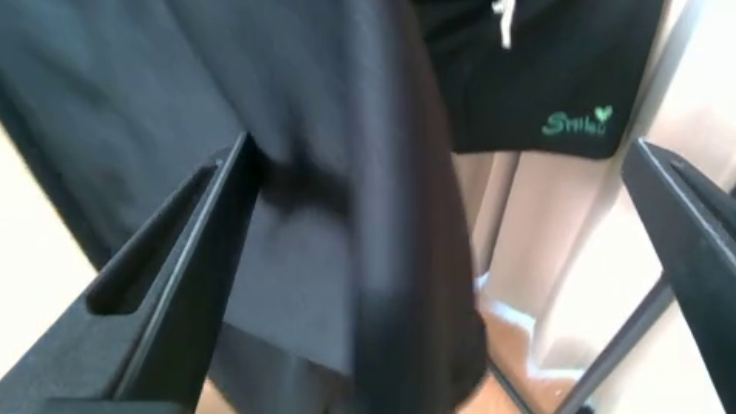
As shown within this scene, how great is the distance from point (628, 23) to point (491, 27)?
15.9cm

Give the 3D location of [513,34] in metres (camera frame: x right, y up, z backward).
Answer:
(0.171, 0.204, -0.567)

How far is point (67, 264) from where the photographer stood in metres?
1.276

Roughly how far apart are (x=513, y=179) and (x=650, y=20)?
17.35 inches

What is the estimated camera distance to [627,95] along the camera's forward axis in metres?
0.608

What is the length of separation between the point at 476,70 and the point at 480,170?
13.92 inches

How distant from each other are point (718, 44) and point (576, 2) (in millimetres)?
158

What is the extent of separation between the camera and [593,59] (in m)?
0.592

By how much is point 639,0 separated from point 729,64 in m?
0.123

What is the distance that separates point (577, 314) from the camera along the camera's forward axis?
988 millimetres

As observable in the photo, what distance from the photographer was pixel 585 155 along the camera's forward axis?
0.709 metres

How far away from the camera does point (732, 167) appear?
0.551 m

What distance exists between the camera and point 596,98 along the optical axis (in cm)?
63.6

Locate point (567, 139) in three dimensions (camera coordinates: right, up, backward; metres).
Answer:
(0.292, 0.099, -0.705)

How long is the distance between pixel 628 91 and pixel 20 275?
1377 mm

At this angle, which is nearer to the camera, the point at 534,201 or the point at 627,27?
the point at 627,27

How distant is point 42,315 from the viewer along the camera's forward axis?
1.193 meters

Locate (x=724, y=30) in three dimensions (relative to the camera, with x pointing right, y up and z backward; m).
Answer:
(0.376, 0.186, -0.484)

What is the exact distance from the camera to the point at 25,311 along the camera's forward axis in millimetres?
1199
